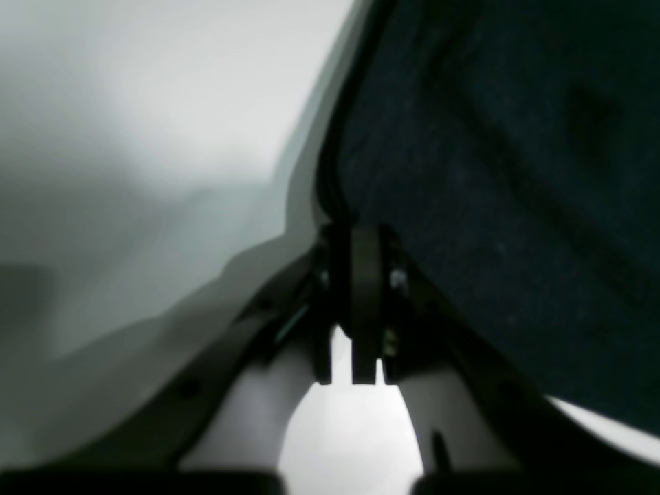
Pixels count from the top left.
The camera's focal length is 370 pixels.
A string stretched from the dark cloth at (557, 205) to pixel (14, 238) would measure 18.1 centimetres.
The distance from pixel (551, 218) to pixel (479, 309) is 4.6 centimetres.
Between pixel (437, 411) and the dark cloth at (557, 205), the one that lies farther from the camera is the dark cloth at (557, 205).
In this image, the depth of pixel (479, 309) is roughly 13.8 centimetres.
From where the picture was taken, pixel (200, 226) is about 12.3 centimetres away.
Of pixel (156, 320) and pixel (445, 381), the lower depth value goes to pixel (445, 381).
